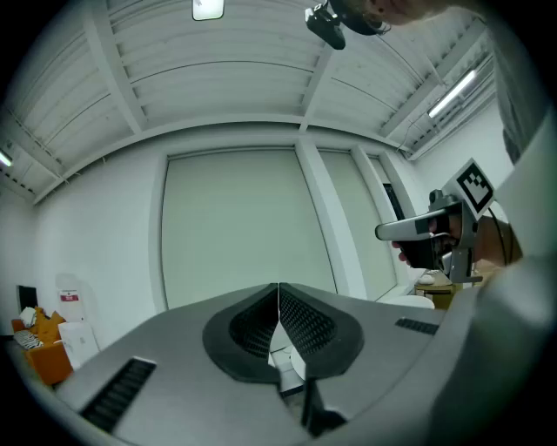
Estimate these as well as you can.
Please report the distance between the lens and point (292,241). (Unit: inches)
It's roughly 49.1 in from the lens.
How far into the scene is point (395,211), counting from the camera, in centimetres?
Maybe 189.7 cm.
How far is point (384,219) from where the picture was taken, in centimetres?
158.2 cm.
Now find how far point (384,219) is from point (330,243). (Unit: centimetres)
Roughly 106.5 cm.
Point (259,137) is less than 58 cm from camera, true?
No.
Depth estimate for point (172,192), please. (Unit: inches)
Roughly 43.5 in.
